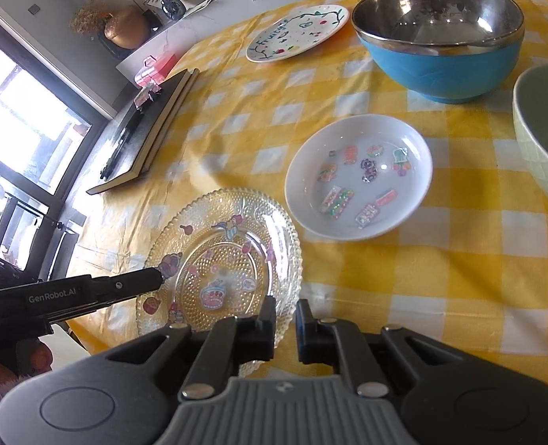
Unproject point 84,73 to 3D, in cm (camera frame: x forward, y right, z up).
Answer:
(174.8, -148.5, 116.7)

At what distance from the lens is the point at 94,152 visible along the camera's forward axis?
1950 mm

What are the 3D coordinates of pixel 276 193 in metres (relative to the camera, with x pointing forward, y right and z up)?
(0.216, 0.002, 0.021)

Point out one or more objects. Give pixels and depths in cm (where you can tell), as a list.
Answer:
- blue steel-lined bowl [442, 63]: 12.6 cm
- small white dish [358, 178]: 18.4 cm
- clear glass plate [228, 261]
- white painted plate [297, 33]: 32.4 cm
- black notebook [144, 127]: 36.1 cm

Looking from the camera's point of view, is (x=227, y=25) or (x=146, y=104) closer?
(x=146, y=104)

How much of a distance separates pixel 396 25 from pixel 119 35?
212.3 centimetres

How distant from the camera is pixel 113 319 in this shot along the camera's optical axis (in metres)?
0.249

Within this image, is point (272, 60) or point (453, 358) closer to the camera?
point (453, 358)

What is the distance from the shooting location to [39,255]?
60.62 inches

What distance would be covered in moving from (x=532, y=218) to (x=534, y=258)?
0.077 ft

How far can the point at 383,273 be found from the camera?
151 millimetres

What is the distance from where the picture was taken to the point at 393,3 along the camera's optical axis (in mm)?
172

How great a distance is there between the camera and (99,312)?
0.872ft

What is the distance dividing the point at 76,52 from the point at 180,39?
37.60 inches

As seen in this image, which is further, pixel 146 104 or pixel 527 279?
pixel 146 104

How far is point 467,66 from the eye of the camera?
12.0 cm

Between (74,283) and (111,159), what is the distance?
277 mm

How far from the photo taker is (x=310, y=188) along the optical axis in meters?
0.198
